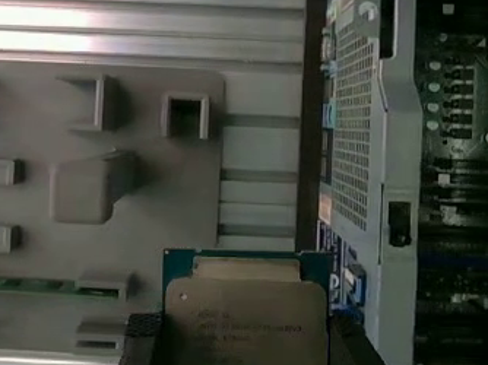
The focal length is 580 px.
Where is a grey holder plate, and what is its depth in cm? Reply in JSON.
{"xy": [69, 193], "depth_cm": 27.8}
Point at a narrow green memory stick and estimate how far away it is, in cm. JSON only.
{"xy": [25, 283], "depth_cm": 40.9}
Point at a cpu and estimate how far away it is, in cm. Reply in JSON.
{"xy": [243, 345], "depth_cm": 15.1}
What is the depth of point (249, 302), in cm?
15.1
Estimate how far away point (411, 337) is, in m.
0.251
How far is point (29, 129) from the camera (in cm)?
41.9
